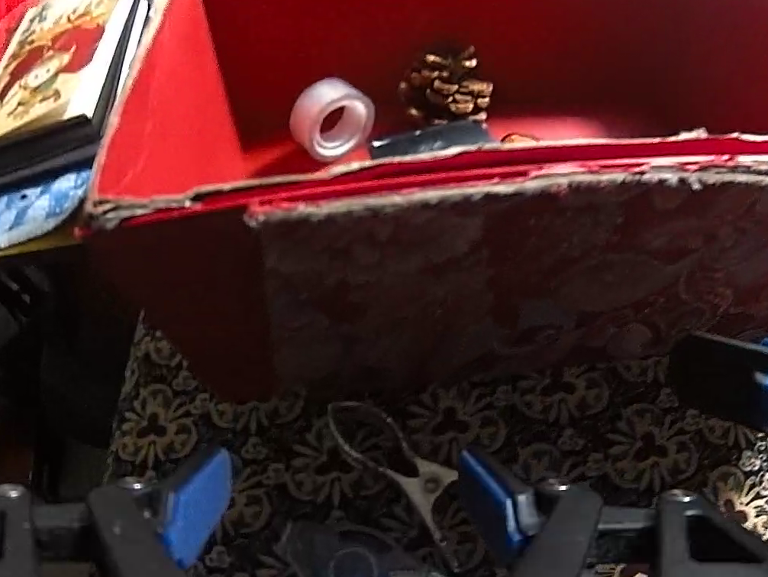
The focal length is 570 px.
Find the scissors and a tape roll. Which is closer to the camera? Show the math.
Scissors: at (397, 469), depth ≈ 22.2 cm
Tape roll: at (333, 119), depth ≈ 28.9 cm
Comparison: 22.2 < 28.9
Answer: scissors
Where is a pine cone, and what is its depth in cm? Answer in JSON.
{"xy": [446, 87], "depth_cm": 27.2}
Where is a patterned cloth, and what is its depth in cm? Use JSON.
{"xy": [626, 423], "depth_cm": 21.8}
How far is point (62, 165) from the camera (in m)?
0.356
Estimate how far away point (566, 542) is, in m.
0.078
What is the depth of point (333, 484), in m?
0.222
